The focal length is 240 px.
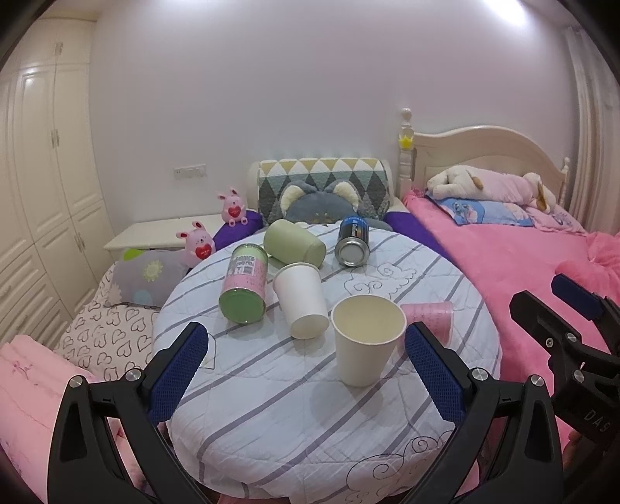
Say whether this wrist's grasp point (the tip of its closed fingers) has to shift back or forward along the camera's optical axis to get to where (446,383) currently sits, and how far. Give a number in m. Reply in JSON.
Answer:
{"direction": "back", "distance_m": 0.065}

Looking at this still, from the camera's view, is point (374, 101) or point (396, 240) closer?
point (396, 240)

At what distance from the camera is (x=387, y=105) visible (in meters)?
1.055

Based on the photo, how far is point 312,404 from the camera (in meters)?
0.215

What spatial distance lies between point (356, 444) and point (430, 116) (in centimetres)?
147.1

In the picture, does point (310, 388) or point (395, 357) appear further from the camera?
point (395, 357)

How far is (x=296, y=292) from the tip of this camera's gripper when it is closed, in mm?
172

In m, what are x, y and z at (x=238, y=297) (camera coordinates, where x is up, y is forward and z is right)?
(-0.056, 0.304, -0.087)

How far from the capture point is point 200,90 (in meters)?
1.042

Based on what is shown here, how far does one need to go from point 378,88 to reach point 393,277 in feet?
3.722

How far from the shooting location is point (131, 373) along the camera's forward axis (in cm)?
6.1

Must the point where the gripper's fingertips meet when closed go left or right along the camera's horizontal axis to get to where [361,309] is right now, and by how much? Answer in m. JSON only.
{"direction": "right", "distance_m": 0.060}

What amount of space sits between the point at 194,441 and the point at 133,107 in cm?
180.2

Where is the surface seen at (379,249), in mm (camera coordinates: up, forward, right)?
(12, 489, 159)

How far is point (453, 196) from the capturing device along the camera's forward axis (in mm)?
1022

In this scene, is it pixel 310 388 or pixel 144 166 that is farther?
pixel 144 166

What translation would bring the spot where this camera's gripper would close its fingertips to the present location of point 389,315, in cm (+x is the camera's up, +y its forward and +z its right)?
(-2.7, 9.8, 8.7)

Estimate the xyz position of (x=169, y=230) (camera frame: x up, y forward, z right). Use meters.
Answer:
(0.154, 1.318, -0.845)

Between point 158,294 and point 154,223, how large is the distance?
76.6 cm

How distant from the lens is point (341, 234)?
44.9 cm

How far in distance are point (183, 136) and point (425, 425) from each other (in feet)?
5.267

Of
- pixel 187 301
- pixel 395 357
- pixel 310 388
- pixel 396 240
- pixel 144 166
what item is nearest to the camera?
pixel 310 388

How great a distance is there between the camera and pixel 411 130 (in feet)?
3.514

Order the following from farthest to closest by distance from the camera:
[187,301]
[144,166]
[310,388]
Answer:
[144,166], [187,301], [310,388]

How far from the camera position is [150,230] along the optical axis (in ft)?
4.419

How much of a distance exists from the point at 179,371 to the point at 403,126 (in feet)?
4.506

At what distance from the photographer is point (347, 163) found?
1165 millimetres
